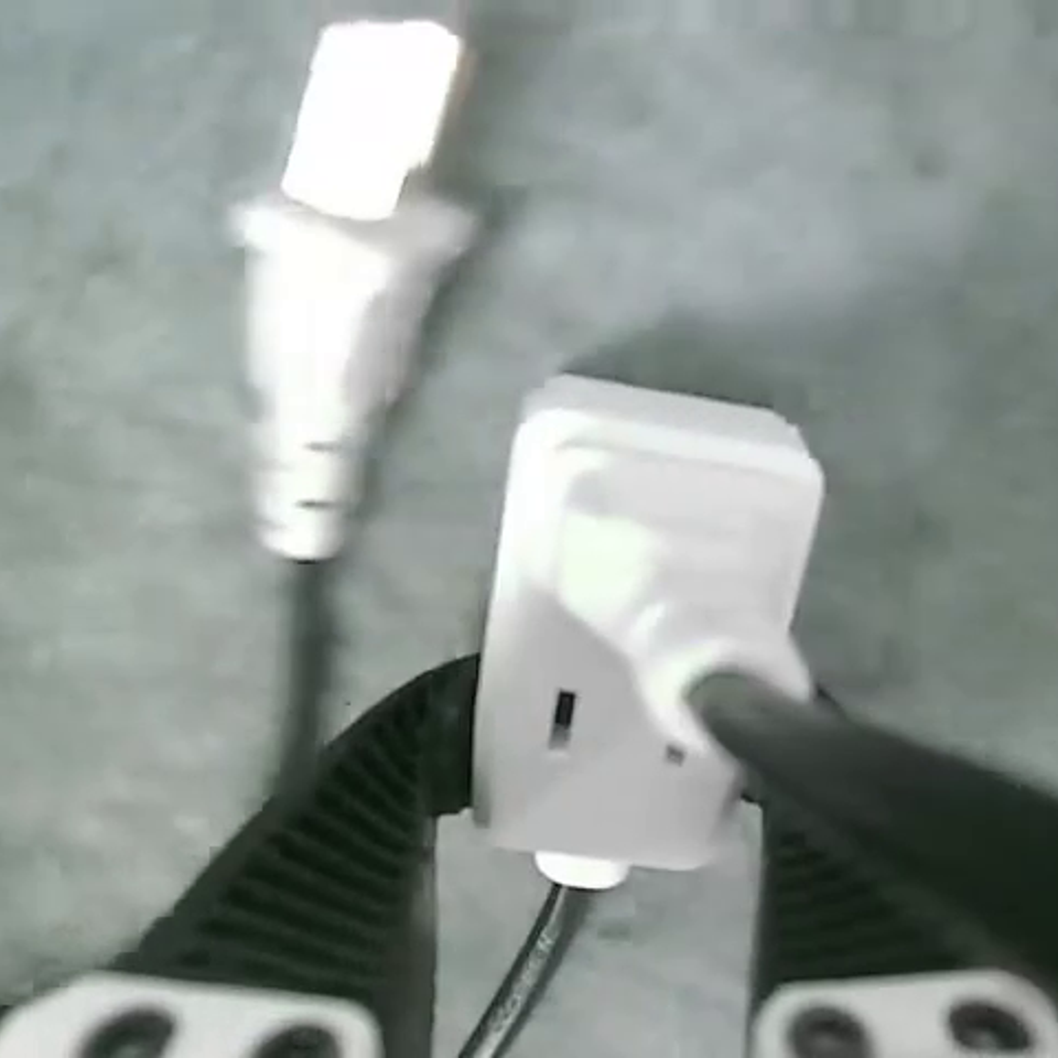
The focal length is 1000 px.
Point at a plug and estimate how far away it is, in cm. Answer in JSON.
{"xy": [351, 243], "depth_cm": 11.7}
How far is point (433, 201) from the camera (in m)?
0.118
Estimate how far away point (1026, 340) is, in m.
0.121
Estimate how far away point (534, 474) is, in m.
0.098
